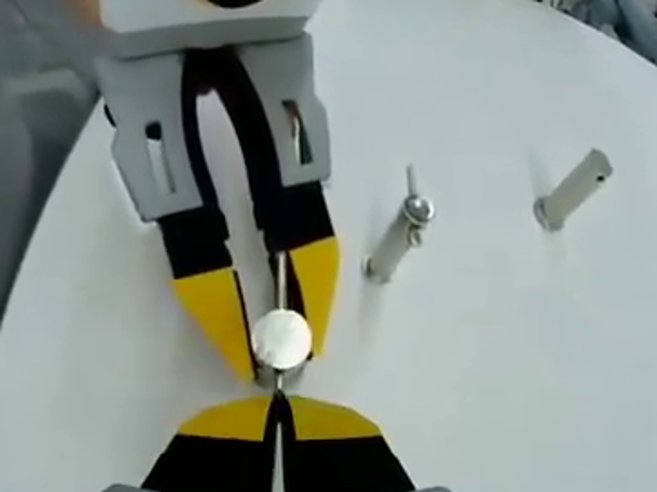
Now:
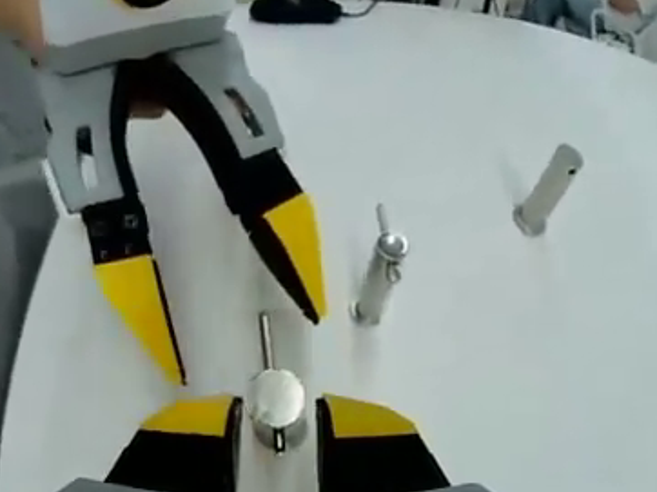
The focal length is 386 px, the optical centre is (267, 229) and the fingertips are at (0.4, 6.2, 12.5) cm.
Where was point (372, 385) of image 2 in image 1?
[372, 344]
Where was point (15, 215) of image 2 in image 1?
[36, 123]
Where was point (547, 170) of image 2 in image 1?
[575, 170]
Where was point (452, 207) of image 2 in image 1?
[478, 185]
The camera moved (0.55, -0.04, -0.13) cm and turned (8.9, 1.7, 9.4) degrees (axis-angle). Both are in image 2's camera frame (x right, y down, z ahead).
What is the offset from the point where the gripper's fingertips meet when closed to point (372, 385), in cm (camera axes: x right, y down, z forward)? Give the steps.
Same point in image 1: (372, 344)
Lens distortion: too large to triangulate
Depth by eye ~ 17.0 cm
Right of the camera ~ 5.1 cm
Down from the camera ~ 7.5 cm
Offset = (right, down, depth) - fingertips = (5.1, 7.5, 17.0) - (0.4, 6.2, 12.5) = (4.7, 1.3, 4.5) cm
Between the fingers? no
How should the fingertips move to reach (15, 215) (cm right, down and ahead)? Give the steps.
Same point in image 1: (36, 123)
Lens distortion: too large to triangulate
Depth by eye ~ 24.8 cm
Right of the camera ~ -19.2 cm
Down from the camera ~ -1.1 cm
Offset = (right, down, depth) - fingertips = (-19.2, -1.1, 24.8) - (0.4, 6.2, 12.5) = (-19.6, -7.3, 12.3) cm
Between the fingers? no
